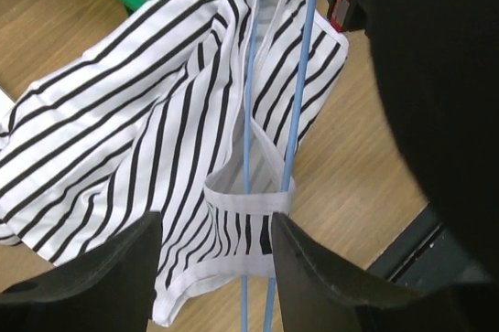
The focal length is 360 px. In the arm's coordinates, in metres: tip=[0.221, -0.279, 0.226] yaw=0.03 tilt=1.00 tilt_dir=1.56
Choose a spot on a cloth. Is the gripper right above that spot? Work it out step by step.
Cloth: at (130, 131)
Where the gripper would land: (212, 217)
Gap right in the image ≈ -0.080 m
Gap up in the image ≈ 0.083 m
Image right, in the arm's axes = (cos(yaw), sin(yaw)) = (cos(0.03), sin(0.03)) = (1.000, 0.030)
Image up, in the arm's axes = (-sin(yaw), cos(yaw)) = (-0.030, 1.000)
Move = gap right × image right + gap up × image up = -0.080 × (1.000, 0.030) + 0.083 × (-0.030, 1.000) = (-0.082, 0.081) m
Target = tip + move = (0.221, -0.279) + (-0.082, 0.081) = (0.139, -0.198) m
Distance to move = √((-0.082)² + 0.081²) = 0.115 m
Lined up (within 0.02 m)? 0.115 ≥ 0.02, so no
